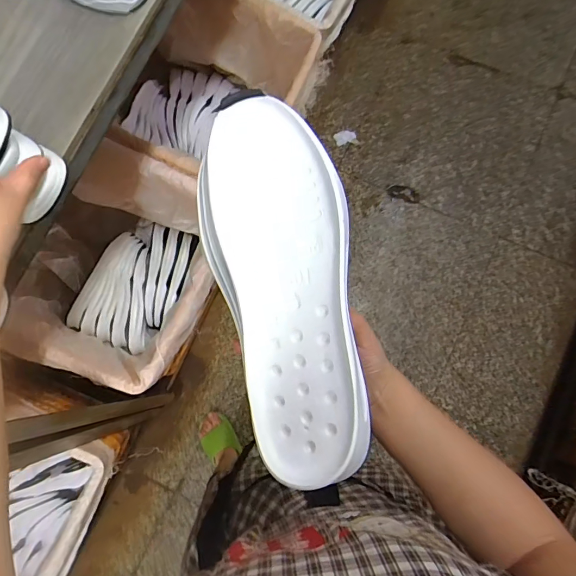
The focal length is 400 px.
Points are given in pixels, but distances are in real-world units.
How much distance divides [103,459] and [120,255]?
0.543m

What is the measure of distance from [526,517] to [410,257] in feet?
3.566

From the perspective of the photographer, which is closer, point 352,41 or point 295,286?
point 295,286

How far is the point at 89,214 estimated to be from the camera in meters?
1.232

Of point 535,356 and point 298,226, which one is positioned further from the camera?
point 535,356

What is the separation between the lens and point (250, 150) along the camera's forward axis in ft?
1.117

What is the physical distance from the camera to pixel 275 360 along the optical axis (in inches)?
12.55

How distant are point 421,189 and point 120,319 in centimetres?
105.7

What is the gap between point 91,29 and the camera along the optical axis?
1.599 feet

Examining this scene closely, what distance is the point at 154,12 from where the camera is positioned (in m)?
0.497

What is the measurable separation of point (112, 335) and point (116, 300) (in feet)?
0.315

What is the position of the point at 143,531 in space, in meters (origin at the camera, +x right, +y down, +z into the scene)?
(-0.449, 0.758, 1.254)

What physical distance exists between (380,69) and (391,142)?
12.00 inches

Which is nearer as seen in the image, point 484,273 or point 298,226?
point 298,226

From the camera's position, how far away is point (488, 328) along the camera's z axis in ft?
4.295

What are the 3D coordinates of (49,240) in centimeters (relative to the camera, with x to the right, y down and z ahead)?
(-64.2, -12.8, 108.4)

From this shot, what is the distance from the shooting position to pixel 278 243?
0.335 meters

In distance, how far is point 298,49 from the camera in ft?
3.455

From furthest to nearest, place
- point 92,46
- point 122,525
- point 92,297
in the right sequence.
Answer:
point 122,525
point 92,297
point 92,46

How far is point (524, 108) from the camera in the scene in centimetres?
139.8

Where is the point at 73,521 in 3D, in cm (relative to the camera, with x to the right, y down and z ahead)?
(-43.5, 47.4, 81.8)

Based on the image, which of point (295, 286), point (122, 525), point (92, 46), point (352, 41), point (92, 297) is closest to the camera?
point (295, 286)

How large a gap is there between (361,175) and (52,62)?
1134 mm
